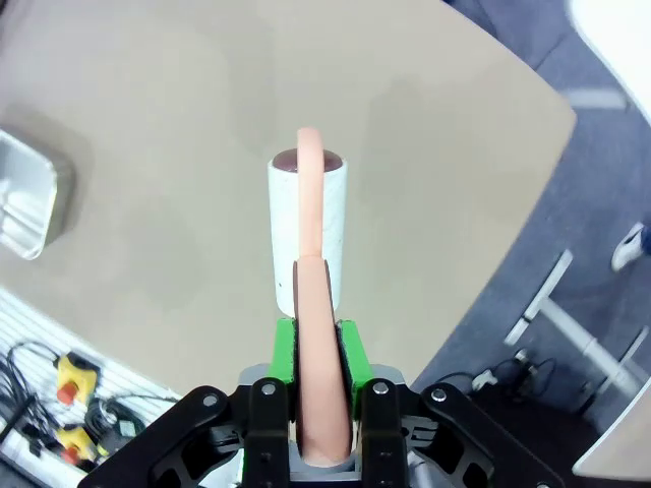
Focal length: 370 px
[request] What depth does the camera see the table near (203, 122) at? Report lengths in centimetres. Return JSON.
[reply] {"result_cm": 36.1}
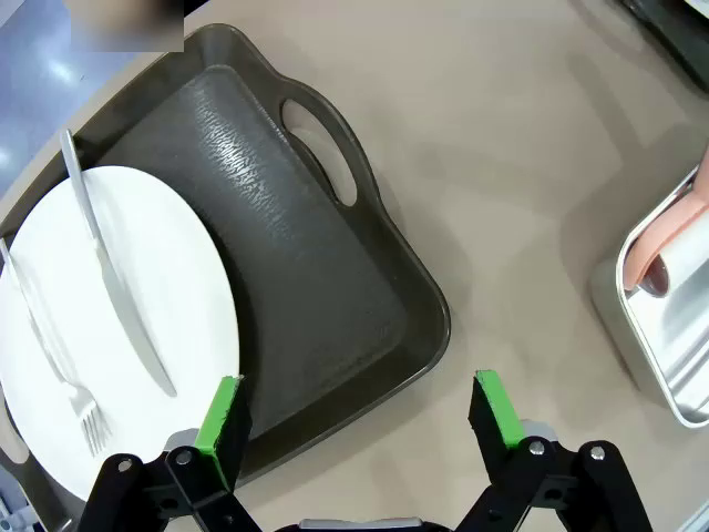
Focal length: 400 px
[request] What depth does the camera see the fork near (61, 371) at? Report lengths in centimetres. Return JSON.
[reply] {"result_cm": 24.7}
